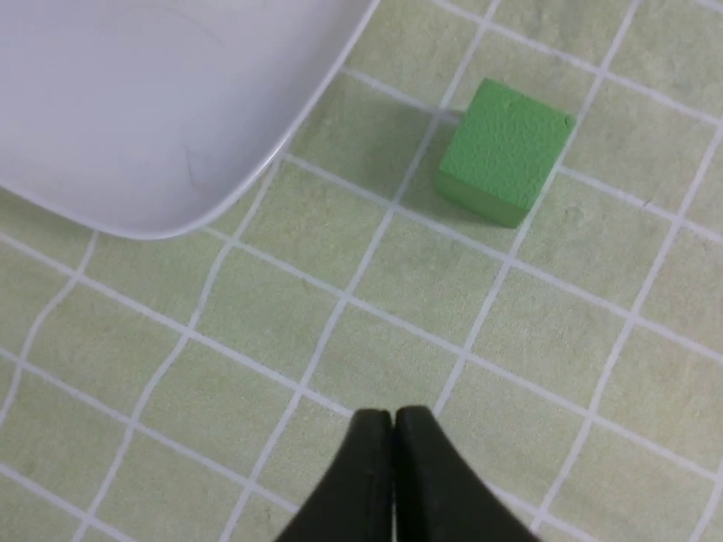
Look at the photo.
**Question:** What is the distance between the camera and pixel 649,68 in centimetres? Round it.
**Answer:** About 27 cm

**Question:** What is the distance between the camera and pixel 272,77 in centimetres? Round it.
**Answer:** About 27 cm

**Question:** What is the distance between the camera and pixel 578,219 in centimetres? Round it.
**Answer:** About 26 cm

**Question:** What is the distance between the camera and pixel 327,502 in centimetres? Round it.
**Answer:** About 8 cm

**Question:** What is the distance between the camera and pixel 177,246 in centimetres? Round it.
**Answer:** About 27 cm

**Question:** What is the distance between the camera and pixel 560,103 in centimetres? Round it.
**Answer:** About 27 cm

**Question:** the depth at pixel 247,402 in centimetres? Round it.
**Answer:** About 26 cm

